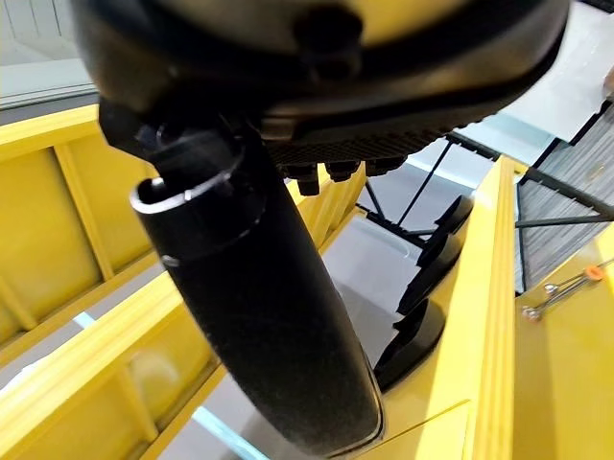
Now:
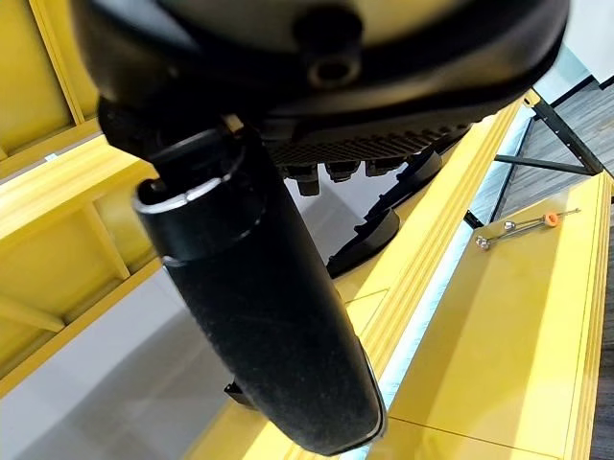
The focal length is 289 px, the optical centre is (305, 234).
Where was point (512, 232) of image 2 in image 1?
[558, 295]
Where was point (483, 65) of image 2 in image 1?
on the gripper
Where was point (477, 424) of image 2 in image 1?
out of view
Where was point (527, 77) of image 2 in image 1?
on the gripper
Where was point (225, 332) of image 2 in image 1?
on the gripper
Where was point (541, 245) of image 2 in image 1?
[598, 303]
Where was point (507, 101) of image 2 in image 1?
on the gripper
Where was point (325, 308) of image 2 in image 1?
on the gripper
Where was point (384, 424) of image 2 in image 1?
on the gripper
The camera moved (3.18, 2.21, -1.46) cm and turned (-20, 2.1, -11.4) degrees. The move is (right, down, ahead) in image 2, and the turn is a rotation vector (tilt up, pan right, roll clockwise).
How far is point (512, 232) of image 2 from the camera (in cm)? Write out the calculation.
Match in image 1: (558, 295)
Lens distortion: small
With the camera's turn undone = (558, 295) rotated by (20, -2.1, 11.4) degrees = (525, 238)
Shift in x = 525 - 512 = 13 px
Pixels from centre = 525 - 305 = 220 px
Depth = (focal length * move right - pixels from centre * move ahead) / shift = (289 * 3.18 - 220 * (-1.46)) / 13 = (919.02 - (-321.2)) / 13 = 1240.22 / 13 = 95.4 cm
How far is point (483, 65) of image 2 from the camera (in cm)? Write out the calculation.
Match in image 1: it moves with the camera, so can't triangulate
Estimated depth: about 5.3 cm
